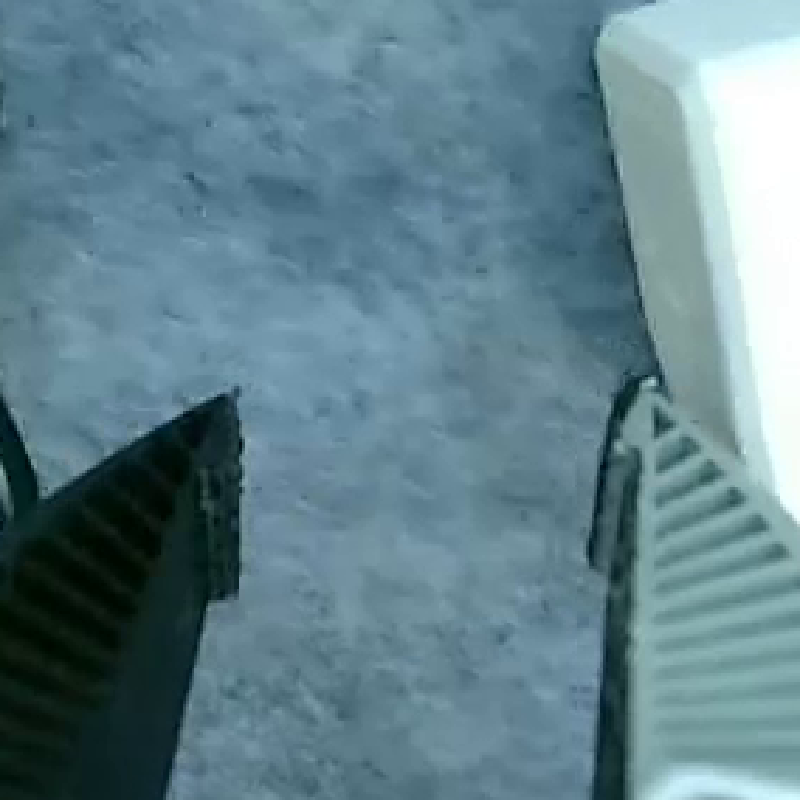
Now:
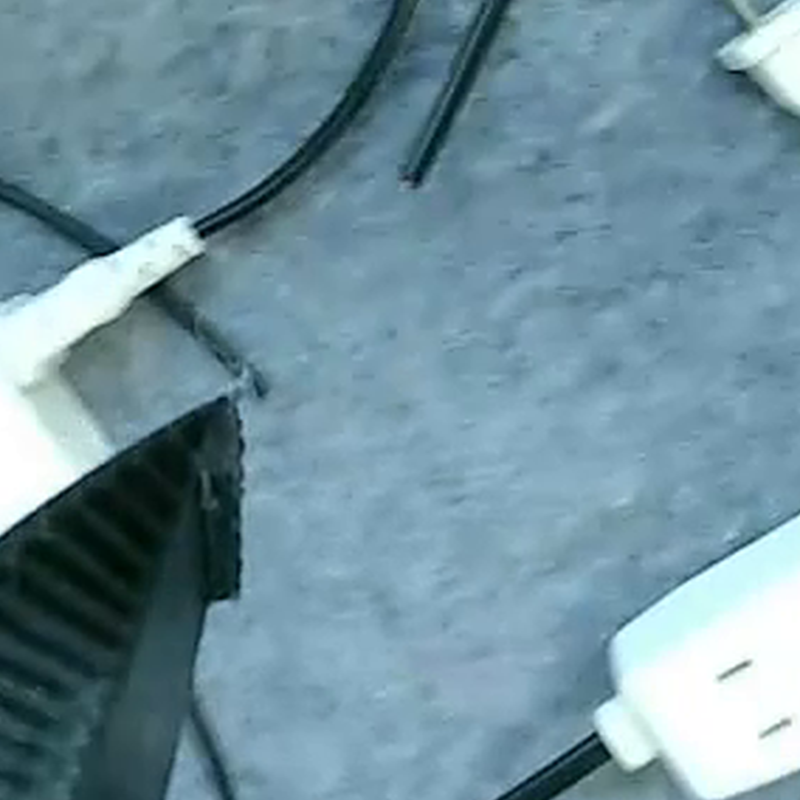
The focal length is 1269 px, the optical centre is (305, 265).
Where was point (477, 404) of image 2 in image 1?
out of view
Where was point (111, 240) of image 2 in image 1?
out of view
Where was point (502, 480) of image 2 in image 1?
out of view
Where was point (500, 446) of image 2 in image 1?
out of view
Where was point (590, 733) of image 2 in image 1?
out of view
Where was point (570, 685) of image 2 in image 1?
out of view
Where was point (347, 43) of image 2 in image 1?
out of view
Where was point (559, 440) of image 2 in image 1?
out of view
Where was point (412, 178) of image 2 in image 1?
out of view
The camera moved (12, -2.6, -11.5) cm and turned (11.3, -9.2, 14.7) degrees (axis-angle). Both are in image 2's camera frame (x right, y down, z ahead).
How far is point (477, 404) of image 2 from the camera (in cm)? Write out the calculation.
In image 1: out of view, so can't triangulate
Depth by eye ≈ 22.4 cm
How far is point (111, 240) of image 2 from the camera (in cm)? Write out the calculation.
In image 1: out of view, so can't triangulate
Depth by eye ≈ 22.9 cm
